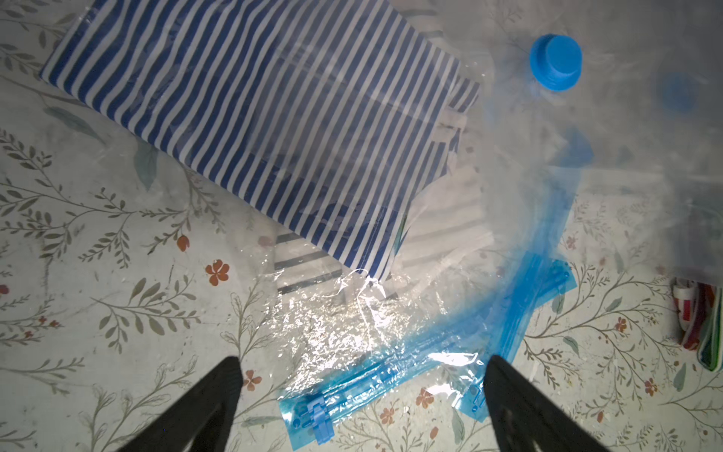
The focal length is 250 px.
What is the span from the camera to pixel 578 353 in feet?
0.869

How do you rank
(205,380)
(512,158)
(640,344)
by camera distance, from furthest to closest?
(640,344)
(512,158)
(205,380)

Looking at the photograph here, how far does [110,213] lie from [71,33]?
0.122m

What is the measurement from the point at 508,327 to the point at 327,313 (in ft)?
0.549

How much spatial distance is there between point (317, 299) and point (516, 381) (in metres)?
0.152

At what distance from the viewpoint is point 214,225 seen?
191 mm

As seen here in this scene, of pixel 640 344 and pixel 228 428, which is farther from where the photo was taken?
pixel 640 344

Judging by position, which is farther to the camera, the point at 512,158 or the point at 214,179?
the point at 512,158

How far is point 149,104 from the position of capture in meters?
0.185

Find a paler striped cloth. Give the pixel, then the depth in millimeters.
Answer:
(441, 223), 236 millimeters

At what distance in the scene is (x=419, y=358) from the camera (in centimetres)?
22.0

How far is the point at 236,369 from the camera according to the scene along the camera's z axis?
0.093 m

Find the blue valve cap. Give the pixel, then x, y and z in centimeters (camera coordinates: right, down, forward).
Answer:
(555,62), at (19.6, -15.4, 25.5)

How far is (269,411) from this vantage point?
19.1cm

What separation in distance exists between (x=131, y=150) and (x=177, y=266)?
0.277 ft

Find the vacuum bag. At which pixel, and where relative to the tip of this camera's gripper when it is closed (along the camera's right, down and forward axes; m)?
(332,325), offset (-0.023, 0.026, 0.110)

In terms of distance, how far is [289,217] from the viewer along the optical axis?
0.203m

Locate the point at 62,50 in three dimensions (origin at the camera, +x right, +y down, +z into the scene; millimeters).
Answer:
(-207, -114, 175)

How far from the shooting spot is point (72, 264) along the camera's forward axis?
0.553 feet

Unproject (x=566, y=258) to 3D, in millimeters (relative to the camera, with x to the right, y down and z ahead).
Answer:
(220, 34, 270)
